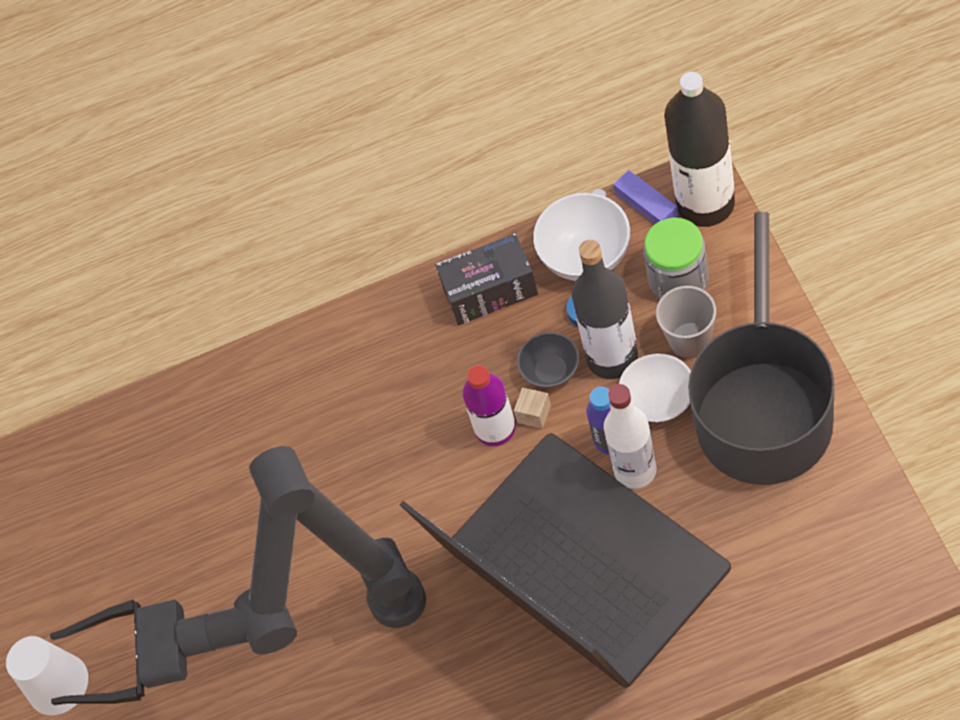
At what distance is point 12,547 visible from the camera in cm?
326.2

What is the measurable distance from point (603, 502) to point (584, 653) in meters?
0.27

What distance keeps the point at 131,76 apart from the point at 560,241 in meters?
1.39

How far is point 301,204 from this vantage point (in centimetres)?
421.3

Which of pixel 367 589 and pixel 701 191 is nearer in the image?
pixel 367 589

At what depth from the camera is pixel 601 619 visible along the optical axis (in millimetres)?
3053

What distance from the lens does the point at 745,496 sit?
10.245 ft

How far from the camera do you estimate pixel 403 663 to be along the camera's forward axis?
10.106 ft

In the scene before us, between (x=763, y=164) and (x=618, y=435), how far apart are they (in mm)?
1213

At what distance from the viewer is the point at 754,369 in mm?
3212

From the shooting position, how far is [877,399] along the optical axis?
3.83 meters

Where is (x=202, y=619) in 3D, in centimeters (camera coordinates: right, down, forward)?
(-34.9, 32.6, 281.1)

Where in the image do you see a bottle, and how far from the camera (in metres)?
(629, 440), 3.029 metres

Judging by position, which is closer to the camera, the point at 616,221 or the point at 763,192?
the point at 616,221

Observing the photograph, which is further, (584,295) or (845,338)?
(845,338)

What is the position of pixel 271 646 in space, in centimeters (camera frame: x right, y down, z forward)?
(-26.1, 35.9, 280.4)

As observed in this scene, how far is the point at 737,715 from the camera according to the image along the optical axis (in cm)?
360.2

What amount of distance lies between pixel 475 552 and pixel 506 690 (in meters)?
0.21
